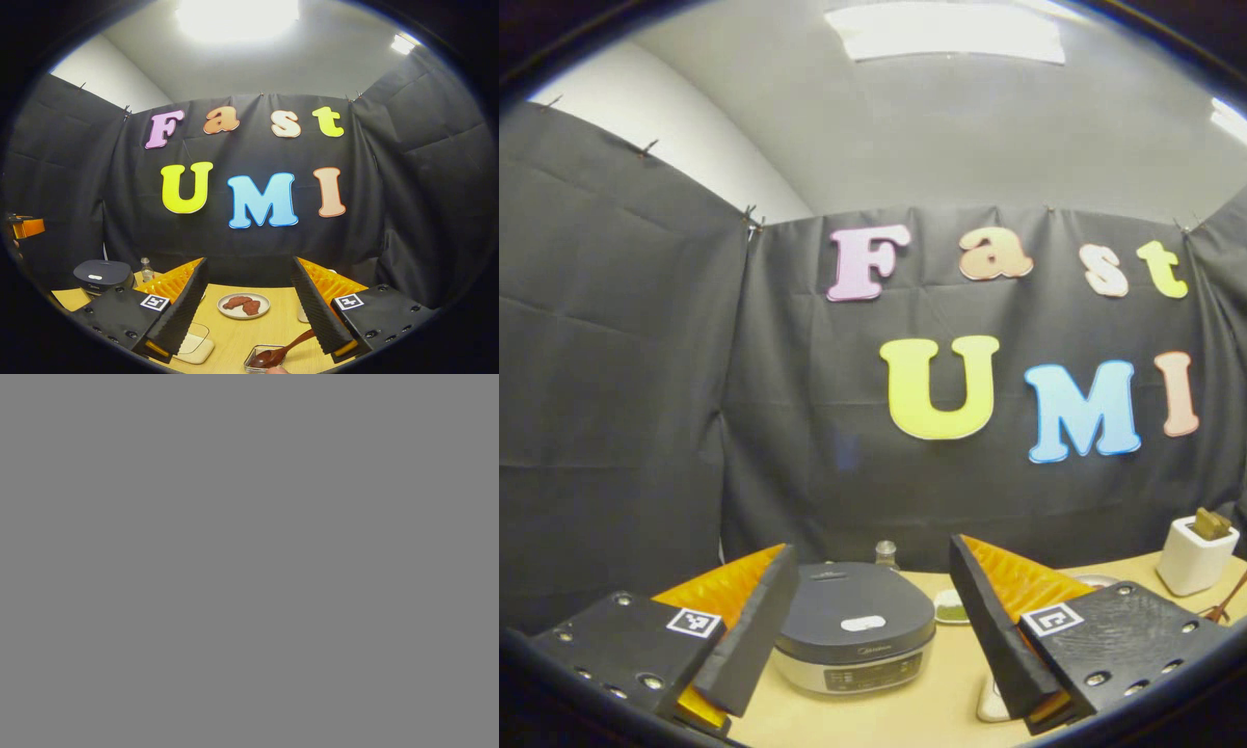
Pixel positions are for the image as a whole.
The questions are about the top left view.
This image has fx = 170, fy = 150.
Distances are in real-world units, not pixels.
Going straight from the point at (186, 214) to the point at (161, 88) covers 291cm.
Going straight from the point at (288, 218) to the point at (191, 267) covers 79cm.
Going straight from the point at (146, 207) to the point at (207, 294) covers 67cm.
